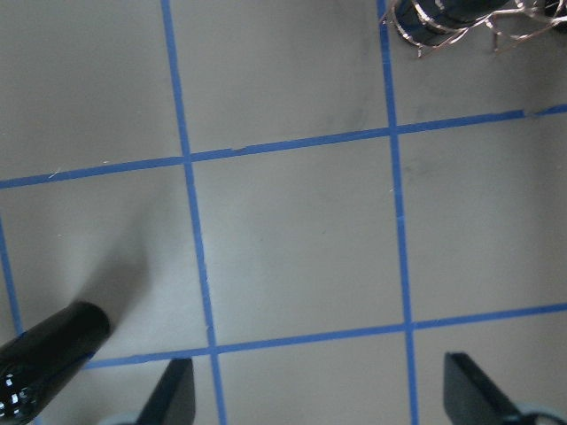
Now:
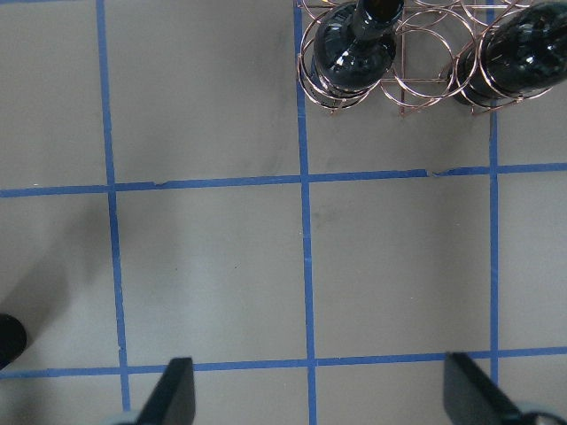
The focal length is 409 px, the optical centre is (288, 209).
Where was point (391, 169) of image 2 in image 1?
[485, 113]
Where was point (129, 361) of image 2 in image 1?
[218, 340]
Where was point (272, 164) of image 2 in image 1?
[357, 118]
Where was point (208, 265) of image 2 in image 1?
[295, 232]
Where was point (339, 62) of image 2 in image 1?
out of view
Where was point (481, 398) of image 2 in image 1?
on the gripper
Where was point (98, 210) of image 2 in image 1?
[174, 183]
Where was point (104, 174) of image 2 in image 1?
[178, 145]
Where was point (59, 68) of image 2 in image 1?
[118, 32]
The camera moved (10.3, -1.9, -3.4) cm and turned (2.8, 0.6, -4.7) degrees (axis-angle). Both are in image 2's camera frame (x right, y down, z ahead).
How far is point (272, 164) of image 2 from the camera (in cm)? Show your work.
In image 1: (357, 118)
Lens distortion: small
With the camera's turn undone = (357, 118) rotated by (-2.8, -0.6, 4.7) degrees = (358, 145)
Disparity in x = 358 - 272 = 86 px
Pixels from centre = 358 - 288 = 70 px
Depth = (focal length * move right - pixels from centre * move ahead) / disparity = (409 * 10.3 - 70 * (-3.4)) / 86 = (4212.7 - (-238)) / 86 = 4450.7 / 86 = 51.8 cm
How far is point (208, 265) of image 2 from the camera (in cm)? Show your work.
In image 1: (295, 232)
Lens distortion: small
With the camera's turn undone = (295, 232) rotated by (-2.8, -0.6, 4.7) degrees = (288, 252)
Disparity in x = 288 - 208 = 80 px
Pixels from centre = 288 - 288 = 0 px
Depth = (focal length * move right - pixels from centre * move ahead) / disparity = (409 * 10.3 - 0 * (-3.4)) / 80 = (4212.7 - 0) / 80 = 4212.7 / 80 = 52.7 cm
